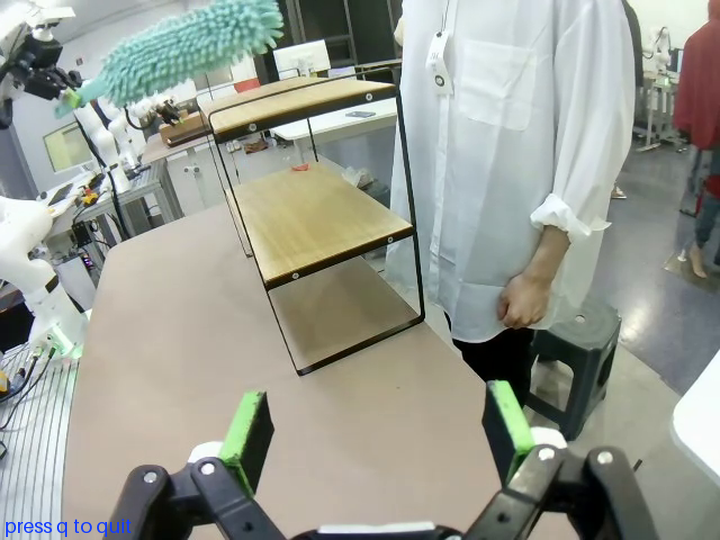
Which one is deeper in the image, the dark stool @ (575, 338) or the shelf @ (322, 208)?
The dark stool

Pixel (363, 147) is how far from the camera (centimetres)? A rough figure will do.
407 centimetres

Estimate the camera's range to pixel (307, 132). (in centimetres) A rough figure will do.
182 centimetres

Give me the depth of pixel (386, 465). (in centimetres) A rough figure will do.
42 centimetres

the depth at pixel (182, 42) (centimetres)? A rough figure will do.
43 centimetres

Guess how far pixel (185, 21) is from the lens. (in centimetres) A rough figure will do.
43 centimetres

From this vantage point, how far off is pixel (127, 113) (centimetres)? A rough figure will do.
206 centimetres

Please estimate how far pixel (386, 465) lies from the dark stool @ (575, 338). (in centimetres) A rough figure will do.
85 centimetres

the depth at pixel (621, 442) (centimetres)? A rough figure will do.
106 centimetres

